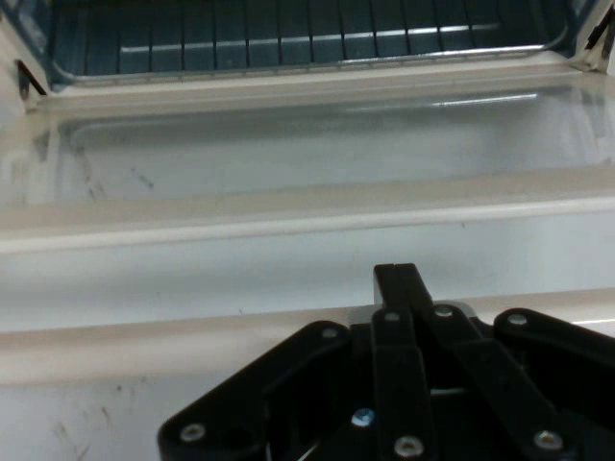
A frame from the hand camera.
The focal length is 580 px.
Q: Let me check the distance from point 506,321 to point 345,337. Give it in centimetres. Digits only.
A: 4.0
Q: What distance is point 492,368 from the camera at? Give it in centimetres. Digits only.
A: 11.4
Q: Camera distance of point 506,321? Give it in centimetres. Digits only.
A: 14.3
